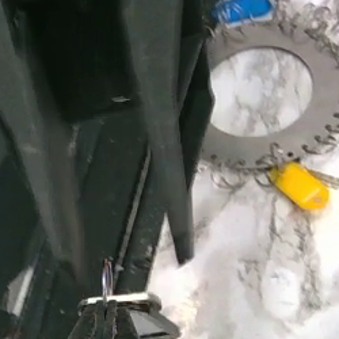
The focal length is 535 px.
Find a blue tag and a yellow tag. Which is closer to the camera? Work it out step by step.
Blue tag: pixel (241, 10), depth ≈ 44.1 cm
Yellow tag: pixel (299, 186), depth ≈ 36.7 cm
Depths: 36.7 < 44.1
Answer: yellow tag
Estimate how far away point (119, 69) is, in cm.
18.4
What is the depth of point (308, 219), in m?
0.367
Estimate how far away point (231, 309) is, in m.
0.361
